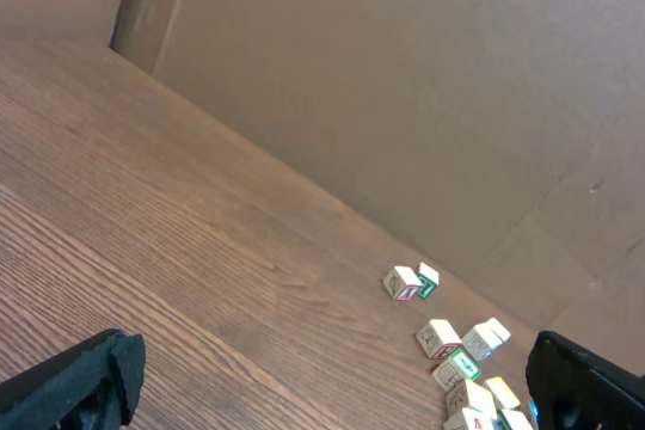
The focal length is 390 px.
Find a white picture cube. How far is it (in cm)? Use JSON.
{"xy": [470, 395], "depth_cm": 34.6}
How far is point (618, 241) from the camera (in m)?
0.548
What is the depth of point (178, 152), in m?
0.493
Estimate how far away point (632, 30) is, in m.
0.467
